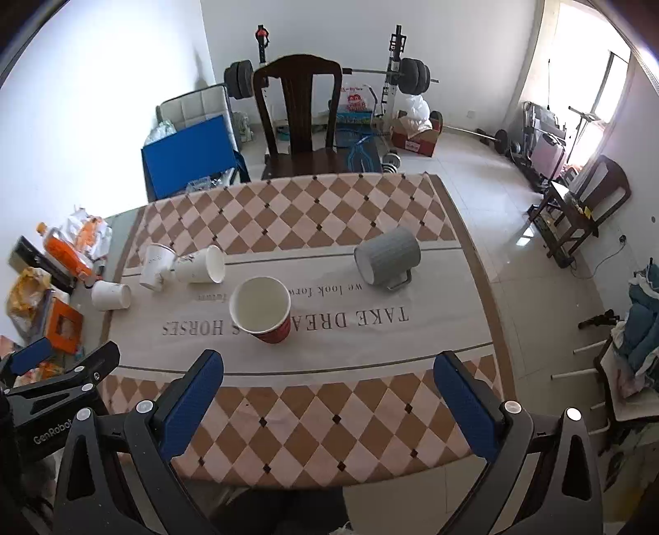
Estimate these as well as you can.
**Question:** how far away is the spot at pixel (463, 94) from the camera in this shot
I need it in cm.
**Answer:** The spot at pixel (463, 94) sits about 177.8 centimetres away.

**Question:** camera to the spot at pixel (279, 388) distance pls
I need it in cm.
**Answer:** It's about 39.6 centimetres away.

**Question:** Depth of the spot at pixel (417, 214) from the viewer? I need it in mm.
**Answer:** Maybe 583 millimetres.

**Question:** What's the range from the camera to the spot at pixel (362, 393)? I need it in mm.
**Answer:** It's about 393 millimetres away.

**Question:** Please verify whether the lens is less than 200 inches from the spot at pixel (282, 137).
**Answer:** yes

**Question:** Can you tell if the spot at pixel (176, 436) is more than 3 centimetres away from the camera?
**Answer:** yes

